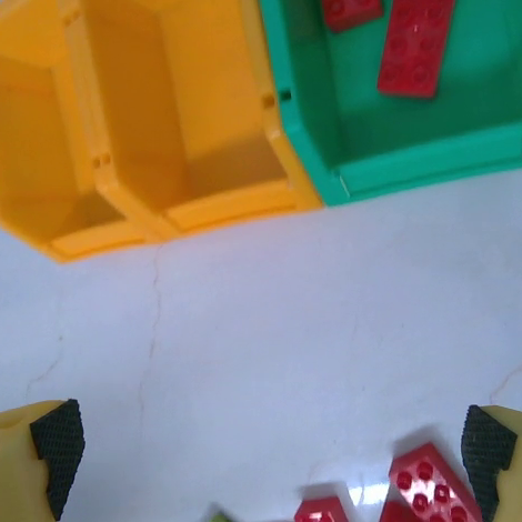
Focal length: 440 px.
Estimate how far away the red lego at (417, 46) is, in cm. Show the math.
True size ≈ 3.1 cm
Edges: (386, 40), (443, 52)
Size in pixels = √((443 − 386)² + (52 − 40)²) = 58 px
Depth = focal length × true size / size in pixels = 440 × 3.1 / 58 = 23.5 cm
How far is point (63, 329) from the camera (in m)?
0.426
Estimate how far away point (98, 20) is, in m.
0.269
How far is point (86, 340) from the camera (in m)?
0.415
